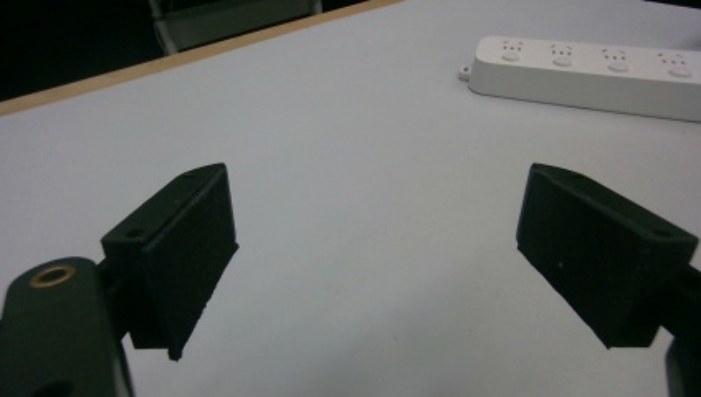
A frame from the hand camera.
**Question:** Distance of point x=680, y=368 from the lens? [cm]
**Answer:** 6.4 cm

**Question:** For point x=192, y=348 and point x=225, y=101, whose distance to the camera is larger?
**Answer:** point x=225, y=101

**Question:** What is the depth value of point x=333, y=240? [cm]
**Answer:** 22.3 cm

